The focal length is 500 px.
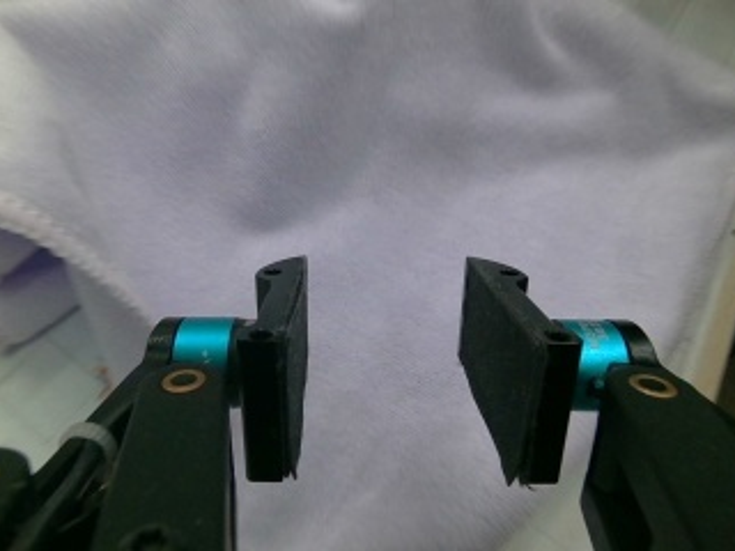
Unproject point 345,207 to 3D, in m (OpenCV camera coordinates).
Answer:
(-0.008, -0.024, 0.178)

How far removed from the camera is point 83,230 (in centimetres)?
11.3

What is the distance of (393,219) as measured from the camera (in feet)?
0.588

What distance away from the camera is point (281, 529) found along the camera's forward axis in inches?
5.01

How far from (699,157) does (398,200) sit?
130 mm

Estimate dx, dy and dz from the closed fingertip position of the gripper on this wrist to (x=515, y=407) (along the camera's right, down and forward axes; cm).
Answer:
(2.1, 1.3, -3.4)

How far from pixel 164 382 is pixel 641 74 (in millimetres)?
225

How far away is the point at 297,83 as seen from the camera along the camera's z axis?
167mm

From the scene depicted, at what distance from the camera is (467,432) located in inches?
5.70

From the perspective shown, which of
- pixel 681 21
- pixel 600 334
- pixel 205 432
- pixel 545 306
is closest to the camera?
pixel 205 432

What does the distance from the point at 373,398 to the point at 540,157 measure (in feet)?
0.385

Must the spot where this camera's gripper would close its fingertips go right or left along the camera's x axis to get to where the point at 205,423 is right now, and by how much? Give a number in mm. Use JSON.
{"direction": "left", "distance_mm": 23}

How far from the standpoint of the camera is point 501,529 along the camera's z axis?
0.133 meters

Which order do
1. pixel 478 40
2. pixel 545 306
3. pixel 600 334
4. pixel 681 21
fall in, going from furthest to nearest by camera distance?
pixel 681 21, pixel 478 40, pixel 545 306, pixel 600 334

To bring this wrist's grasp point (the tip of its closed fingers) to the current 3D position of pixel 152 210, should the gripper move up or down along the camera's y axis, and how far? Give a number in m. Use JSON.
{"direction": "up", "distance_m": 0.029}

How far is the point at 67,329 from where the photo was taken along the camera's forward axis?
0.147 meters

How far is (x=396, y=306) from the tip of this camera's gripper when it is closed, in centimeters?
4.9

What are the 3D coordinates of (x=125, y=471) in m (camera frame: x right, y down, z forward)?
(-0.027, 0.022, 0.053)

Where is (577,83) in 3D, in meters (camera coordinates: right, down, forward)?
(0.085, -0.078, 0.208)

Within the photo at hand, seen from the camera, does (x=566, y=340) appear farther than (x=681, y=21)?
No

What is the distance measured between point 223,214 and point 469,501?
0.115 meters

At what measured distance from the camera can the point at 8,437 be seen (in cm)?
13.0

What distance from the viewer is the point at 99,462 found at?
6.1cm

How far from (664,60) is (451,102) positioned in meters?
0.096

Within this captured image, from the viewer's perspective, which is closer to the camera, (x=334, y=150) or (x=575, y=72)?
(x=334, y=150)

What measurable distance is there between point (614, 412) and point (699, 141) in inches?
7.66
